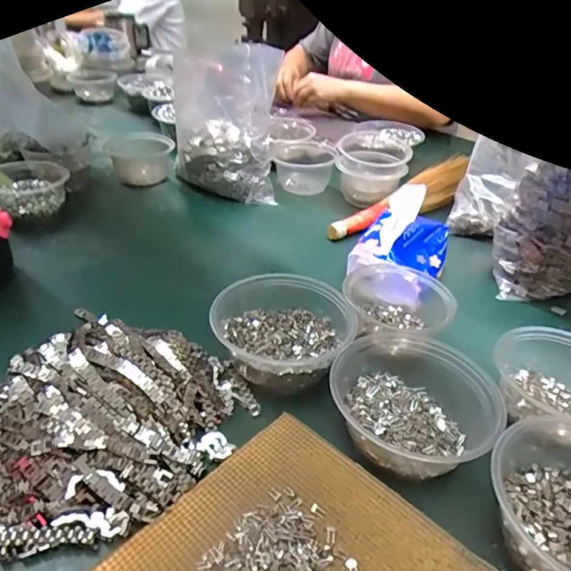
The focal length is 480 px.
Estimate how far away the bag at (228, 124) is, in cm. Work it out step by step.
Edge pixels: (240, 43), (240, 202)
Physical size ~ 25.9 cm
Size in the image = 202 - 43 = 159 px
Depth = focal length * physical size / size in the image = 480 * 25.9 / 159 = 78.2 cm
